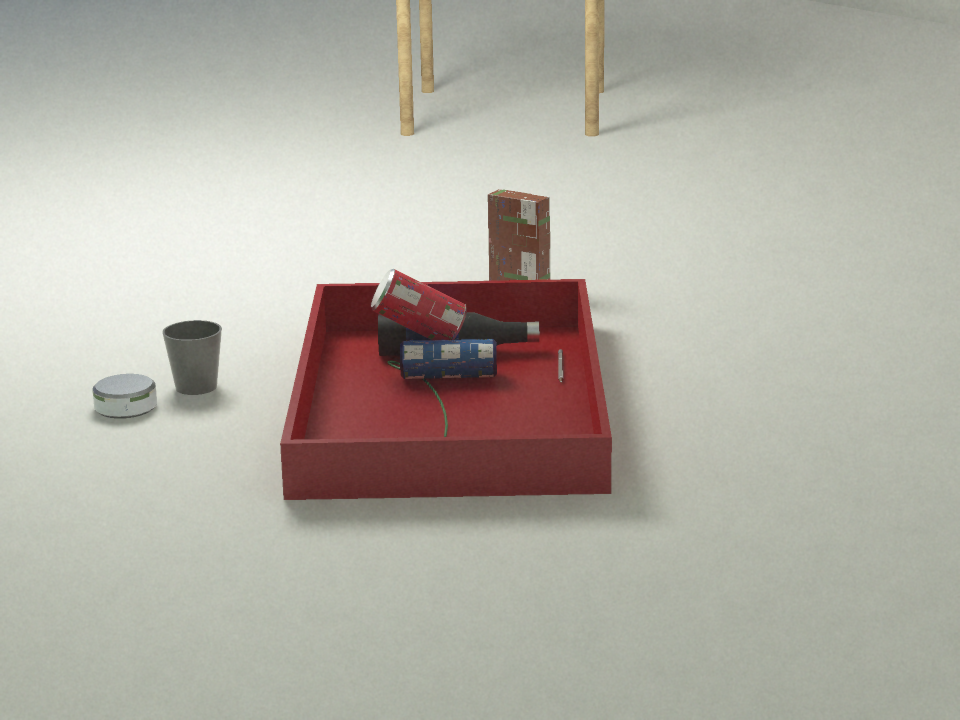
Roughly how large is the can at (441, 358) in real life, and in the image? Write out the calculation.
Actual span ≈ 13.3 cm
Edge pixels: (400, 359), (496, 358)
Span in pixels = √((496 − 400)² + (359 − 358)²) = 96 px
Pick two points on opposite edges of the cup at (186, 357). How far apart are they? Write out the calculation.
Actual span ≈ 6.8 cm
Edge pixels: (168, 357), (218, 357)
Span in pixels = 218 − 168 = 50 px
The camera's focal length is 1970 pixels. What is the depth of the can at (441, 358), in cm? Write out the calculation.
Distance = focal length × actual span ÷ span in pixels = 1970 × 13.3 ÷ 96 = 272.9 cm
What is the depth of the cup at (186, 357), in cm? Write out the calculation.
Distance = focal length × actual span ÷ span in pixels = 1970 × 6.8 ÷ 50 = 267.9 cm
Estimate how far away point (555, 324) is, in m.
2.951
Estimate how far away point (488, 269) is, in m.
3.226
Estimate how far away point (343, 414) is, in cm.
264.9
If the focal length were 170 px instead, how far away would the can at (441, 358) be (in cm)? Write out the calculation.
Distance = focal length × actual span ÷ span in pixels = 170 × 13.3 ÷ 96 = 23.6 cm
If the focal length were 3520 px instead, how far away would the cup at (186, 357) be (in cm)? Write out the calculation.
Distance = focal length × actual span ÷ span in pixels = 3520 × 6.8 ÷ 50 = 478.7 cm
